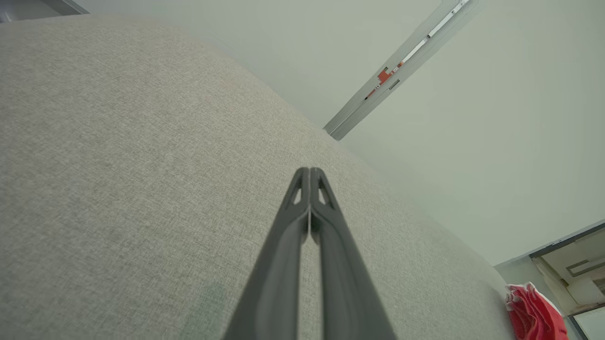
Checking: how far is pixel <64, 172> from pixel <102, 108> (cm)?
7.0
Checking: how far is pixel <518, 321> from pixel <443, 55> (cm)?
61.9
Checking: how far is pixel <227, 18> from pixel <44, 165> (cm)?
63.3
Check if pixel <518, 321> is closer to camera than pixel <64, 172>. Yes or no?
no
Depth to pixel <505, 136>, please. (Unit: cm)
68.9
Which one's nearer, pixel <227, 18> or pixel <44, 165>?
pixel <44, 165>
